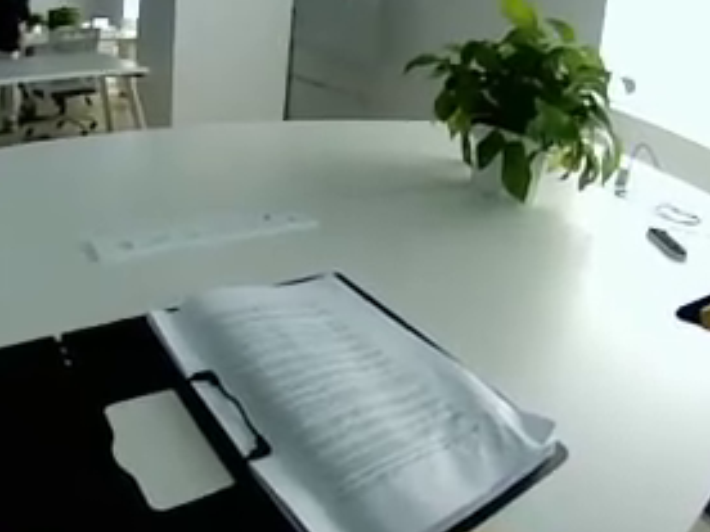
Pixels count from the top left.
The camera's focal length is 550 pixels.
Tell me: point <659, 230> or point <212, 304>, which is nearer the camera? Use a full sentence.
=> Of point <659, 230> and point <212, 304>, nearest the camera position is point <212, 304>.
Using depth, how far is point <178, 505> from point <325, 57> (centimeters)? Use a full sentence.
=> A straight line from point <178, 505> to point <325, 57> would be 364 cm long.
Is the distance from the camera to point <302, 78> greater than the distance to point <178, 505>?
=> yes
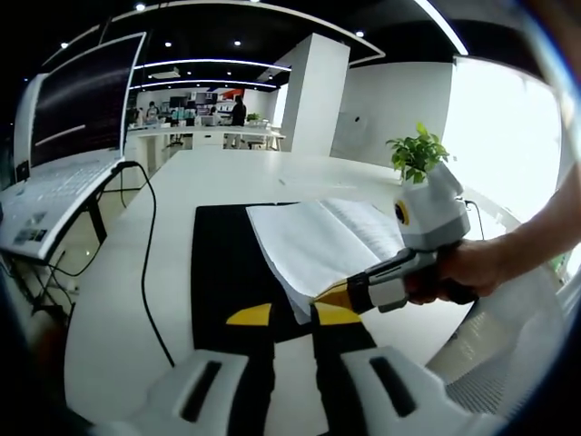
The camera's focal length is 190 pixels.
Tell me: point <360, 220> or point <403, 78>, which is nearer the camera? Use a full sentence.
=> Of point <360, 220> and point <403, 78>, nearest the camera position is point <360, 220>.
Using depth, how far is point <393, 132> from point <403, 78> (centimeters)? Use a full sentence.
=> A straight line from point <393, 132> to point <403, 78> would be 107 cm long.
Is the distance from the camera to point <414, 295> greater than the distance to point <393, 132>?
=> no
